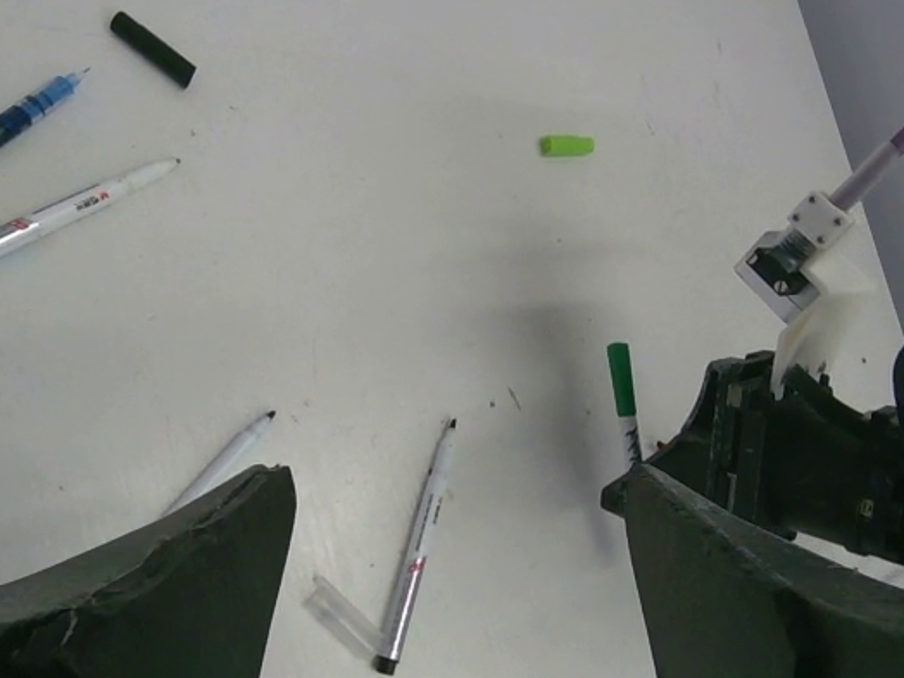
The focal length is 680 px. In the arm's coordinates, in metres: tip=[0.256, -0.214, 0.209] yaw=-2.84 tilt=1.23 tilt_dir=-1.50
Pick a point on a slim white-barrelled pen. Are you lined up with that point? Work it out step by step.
Slim white-barrelled pen: at (19, 232)
Spot straight below the gripper: (237, 536)
Gap right in the image ≈ -0.104 m
Gap up in the image ≈ 0.118 m
Image right, in the arm's axes = (cos(yaw), sin(yaw)) = (cos(-2.84), sin(-2.84)) = (-0.955, -0.297)
Image up, in the arm's axes = (-sin(yaw), cos(yaw)) = (0.297, -0.955)
Move = gap right × image right + gap up × image up = -0.104 × (-0.955, -0.297) + 0.118 × (0.297, -0.955) = (0.134, -0.082) m
Goal = tip + move = (0.256, -0.214) + (0.134, -0.082) = (0.390, -0.296) m
Length of the move = √(0.134² + (-0.082)²) = 0.157 m
Lined up (within 0.02 m)? 0.157 ≥ 0.02, so no
